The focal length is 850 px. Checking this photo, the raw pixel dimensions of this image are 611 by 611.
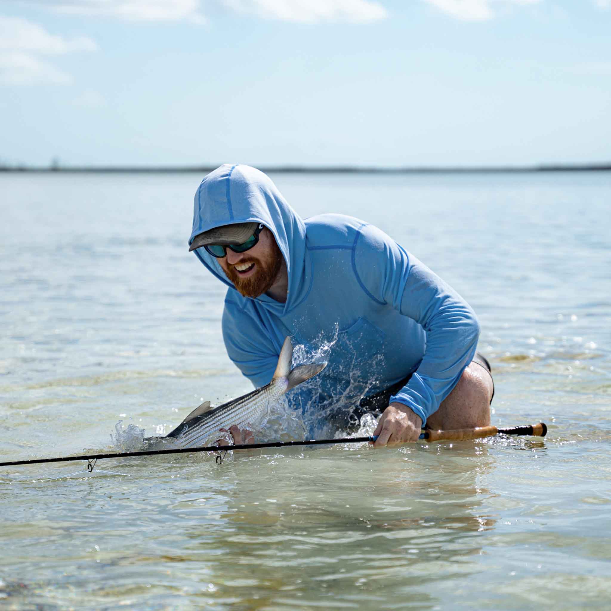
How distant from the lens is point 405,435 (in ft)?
13.6

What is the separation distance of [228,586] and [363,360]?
1.98 metres

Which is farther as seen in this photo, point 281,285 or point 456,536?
point 281,285

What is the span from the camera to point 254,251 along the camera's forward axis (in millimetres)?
4320

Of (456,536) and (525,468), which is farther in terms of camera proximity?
(525,468)

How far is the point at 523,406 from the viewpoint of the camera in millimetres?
6117

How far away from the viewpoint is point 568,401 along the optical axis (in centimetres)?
619

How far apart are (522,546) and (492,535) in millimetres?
145

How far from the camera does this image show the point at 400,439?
4148 millimetres

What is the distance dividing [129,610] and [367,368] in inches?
90.2

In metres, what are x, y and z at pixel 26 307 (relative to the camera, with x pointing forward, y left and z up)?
(10.96, 3.62, -0.02)

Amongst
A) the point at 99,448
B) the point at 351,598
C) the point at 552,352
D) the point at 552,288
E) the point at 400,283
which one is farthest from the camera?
the point at 552,288

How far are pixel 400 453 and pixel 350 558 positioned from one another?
1.62 metres

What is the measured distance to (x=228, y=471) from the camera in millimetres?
4551

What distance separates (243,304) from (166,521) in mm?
1536

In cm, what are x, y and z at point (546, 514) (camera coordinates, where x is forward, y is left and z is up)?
(371, -105, -92)

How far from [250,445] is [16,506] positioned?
45.3 inches

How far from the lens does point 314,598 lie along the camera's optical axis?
2.97 meters

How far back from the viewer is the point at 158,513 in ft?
12.6

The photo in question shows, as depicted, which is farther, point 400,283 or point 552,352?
point 552,352

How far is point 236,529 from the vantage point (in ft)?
12.0

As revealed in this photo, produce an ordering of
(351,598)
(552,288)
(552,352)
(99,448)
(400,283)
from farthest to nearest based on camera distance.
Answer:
(552,288) → (552,352) → (99,448) → (400,283) → (351,598)

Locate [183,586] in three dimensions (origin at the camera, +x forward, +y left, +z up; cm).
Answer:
(308, 45, -102)
